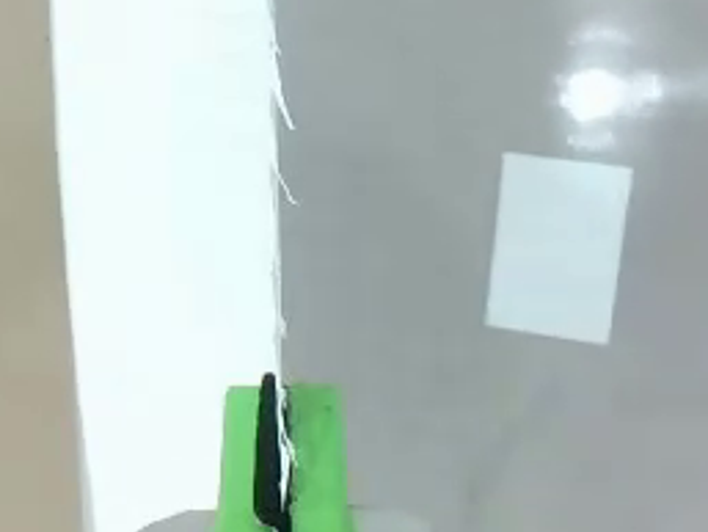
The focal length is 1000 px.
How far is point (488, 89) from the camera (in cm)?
27.1
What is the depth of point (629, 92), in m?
0.256
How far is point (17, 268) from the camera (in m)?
0.343
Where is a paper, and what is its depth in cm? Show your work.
Location: (563, 208)
Edges: (546, 334), (568, 162)
Size in the image = √((568 - 546)² + (334 - 162)²) = 173 px
Actual size ≈ 4.9 cm
Distance from the camera = focal length × actual size / size in the image = 1000 × 4.9 / 173 = 28.3 cm
